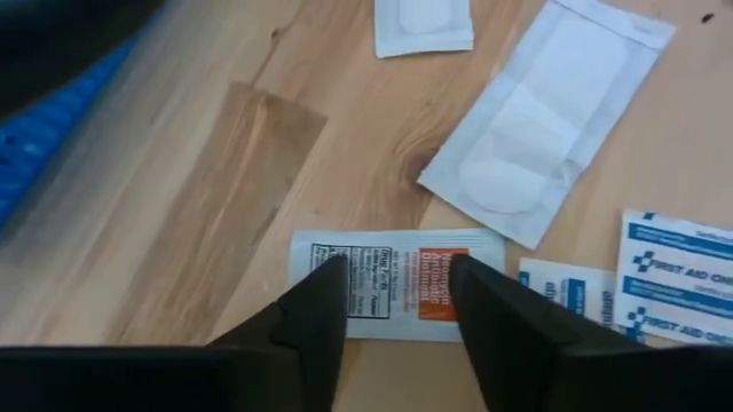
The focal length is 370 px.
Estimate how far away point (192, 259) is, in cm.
11.4
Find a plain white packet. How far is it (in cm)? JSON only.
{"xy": [512, 159], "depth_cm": 10.7}
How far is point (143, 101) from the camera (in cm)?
12.8
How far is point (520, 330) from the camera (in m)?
0.068
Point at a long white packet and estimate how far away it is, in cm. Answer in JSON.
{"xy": [401, 307], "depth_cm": 10.3}
